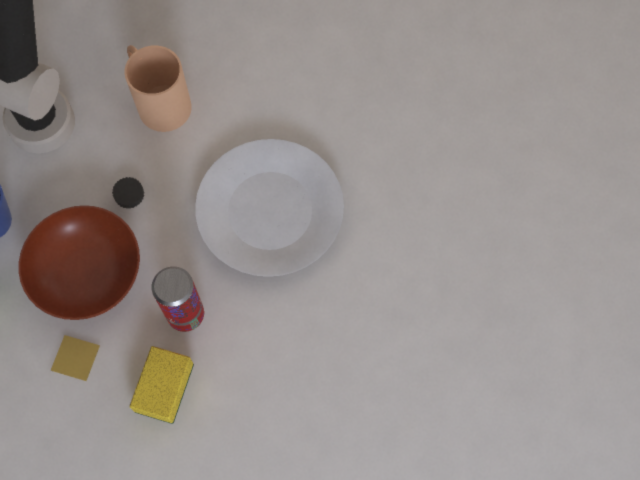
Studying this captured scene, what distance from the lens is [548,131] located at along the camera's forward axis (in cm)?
141.9

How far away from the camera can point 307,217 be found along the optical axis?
1365 millimetres

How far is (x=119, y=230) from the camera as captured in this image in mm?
1334

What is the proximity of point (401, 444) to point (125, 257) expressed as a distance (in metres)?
0.462

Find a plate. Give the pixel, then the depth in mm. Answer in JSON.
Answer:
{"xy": [269, 207], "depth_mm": 1370}

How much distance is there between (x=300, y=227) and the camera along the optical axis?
1.360m

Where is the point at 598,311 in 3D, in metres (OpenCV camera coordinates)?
(0.390, 0.100, 1.322)

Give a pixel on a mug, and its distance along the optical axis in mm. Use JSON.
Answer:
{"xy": [157, 78], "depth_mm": 1418}

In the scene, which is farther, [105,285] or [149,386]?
[105,285]

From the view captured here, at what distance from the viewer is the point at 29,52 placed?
1243 millimetres

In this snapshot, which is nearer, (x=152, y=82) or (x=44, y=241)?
(x=44, y=241)

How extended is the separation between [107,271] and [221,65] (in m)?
0.367

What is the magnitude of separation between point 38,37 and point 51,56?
4.1cm

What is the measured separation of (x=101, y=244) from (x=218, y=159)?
0.208 meters

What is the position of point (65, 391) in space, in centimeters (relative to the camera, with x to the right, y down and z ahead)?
(-34.5, 20.5, 128.1)

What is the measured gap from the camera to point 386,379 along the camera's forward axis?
1.288 metres

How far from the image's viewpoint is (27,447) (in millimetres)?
1255

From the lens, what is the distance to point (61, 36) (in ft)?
4.833

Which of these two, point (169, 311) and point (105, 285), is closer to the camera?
point (169, 311)
